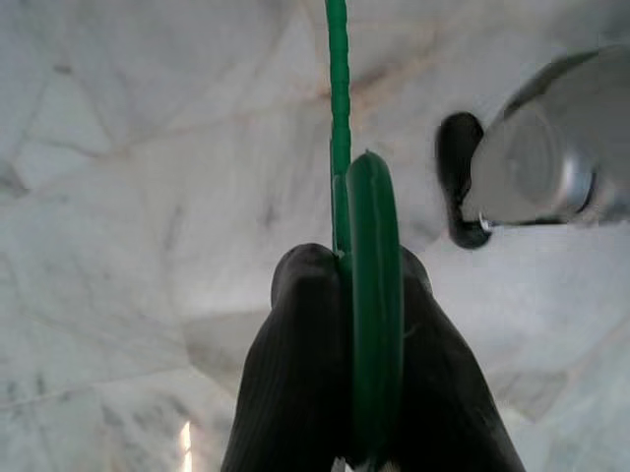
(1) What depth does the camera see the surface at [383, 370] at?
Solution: 0.057 m.
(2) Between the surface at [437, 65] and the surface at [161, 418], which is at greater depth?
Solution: The surface at [161, 418].
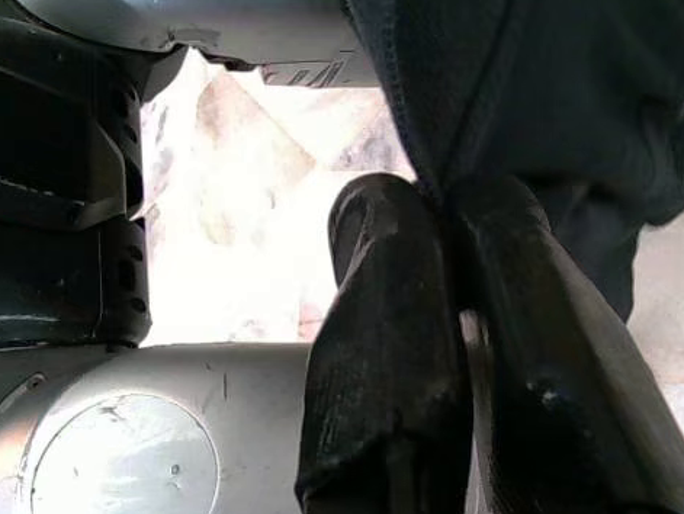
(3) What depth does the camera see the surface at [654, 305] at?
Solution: 0.680 m.
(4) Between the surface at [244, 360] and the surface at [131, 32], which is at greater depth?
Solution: The surface at [131, 32].
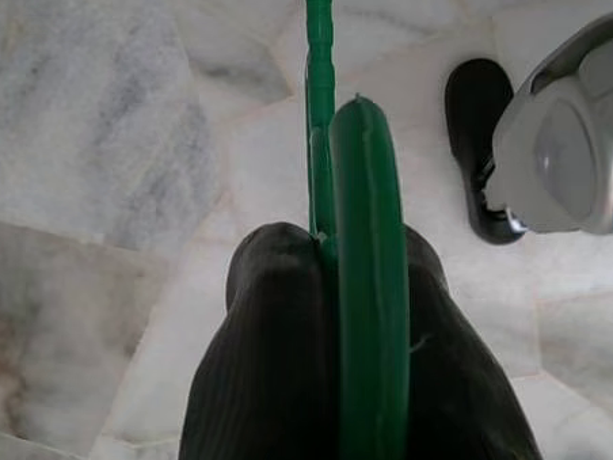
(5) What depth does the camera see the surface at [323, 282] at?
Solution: 0.070 m.
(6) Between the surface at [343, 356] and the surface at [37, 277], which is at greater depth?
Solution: The surface at [37, 277].
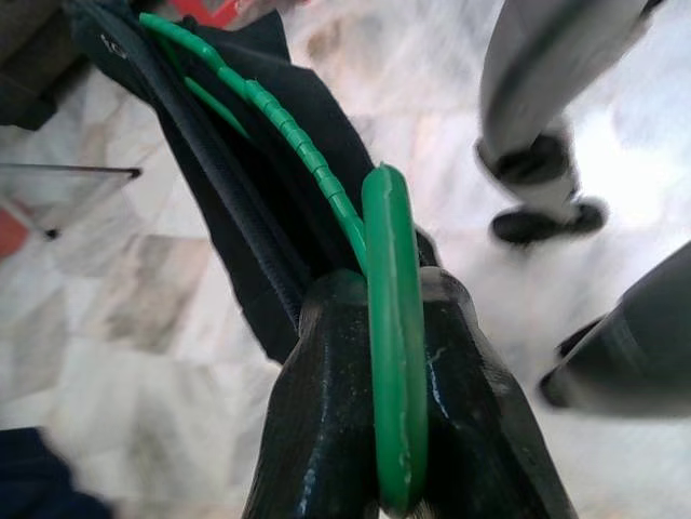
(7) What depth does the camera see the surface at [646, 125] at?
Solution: 0.777 m.
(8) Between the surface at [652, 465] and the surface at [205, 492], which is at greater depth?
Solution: The surface at [205, 492].
